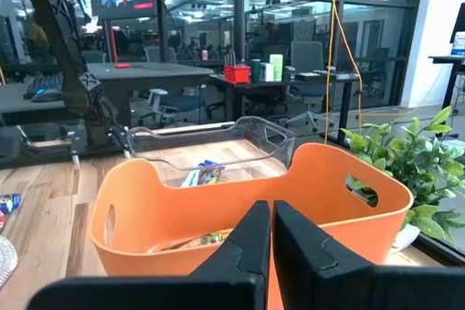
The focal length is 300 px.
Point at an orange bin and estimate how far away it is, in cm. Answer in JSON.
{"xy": [148, 213], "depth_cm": 36.0}
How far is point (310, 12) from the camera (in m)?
3.993
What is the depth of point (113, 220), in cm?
28.4
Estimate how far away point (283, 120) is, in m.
3.552
